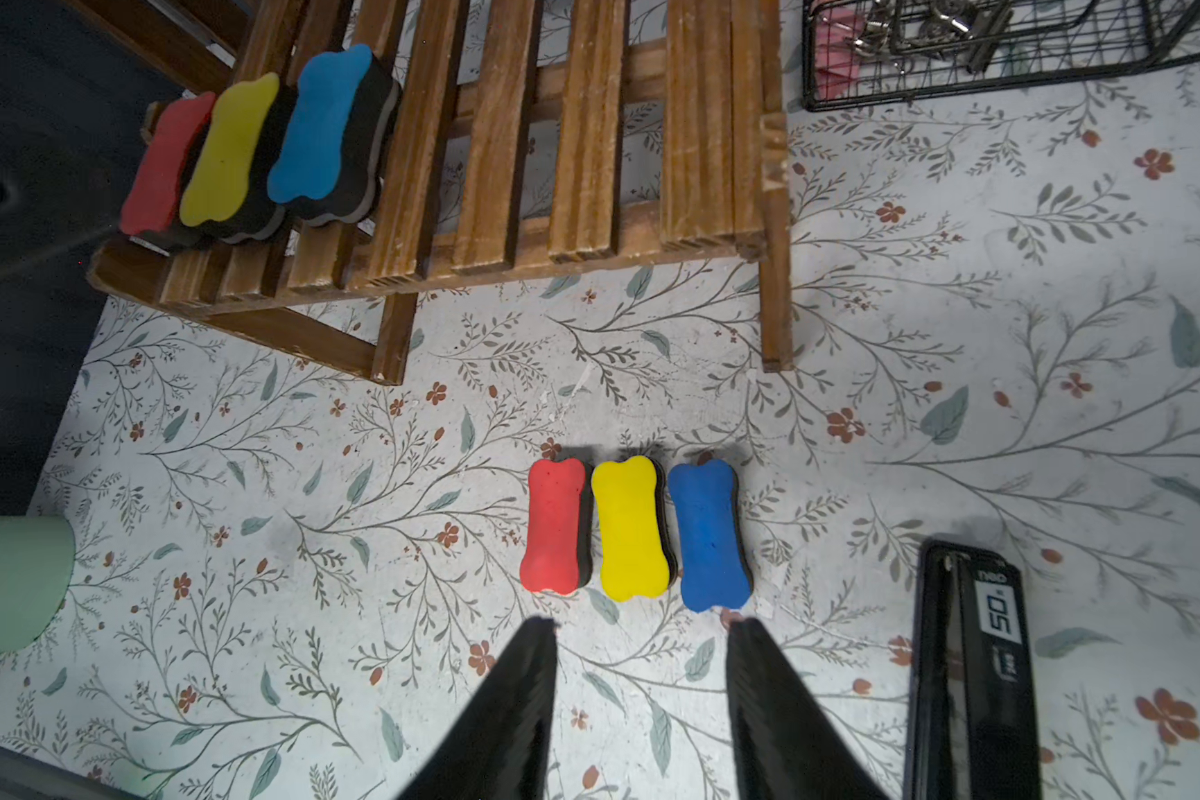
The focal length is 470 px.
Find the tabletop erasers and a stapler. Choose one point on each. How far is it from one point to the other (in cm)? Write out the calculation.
Tabletop erasers: pixel (634, 528), depth ≈ 26.1 cm
Stapler: pixel (972, 674), depth ≈ 18.3 cm
Difference in the image plane ≈ 13.8 cm
Depth difference = 26.1 - 18.3 = 7.8 cm
Total distance = sqrt(difference in the image plane^2 + depth difference^2) = sqrt(13.8^2 + 7.8^2) = 15.9 cm
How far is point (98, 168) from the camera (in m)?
0.538
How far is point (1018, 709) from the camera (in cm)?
17.7
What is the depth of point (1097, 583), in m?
0.214
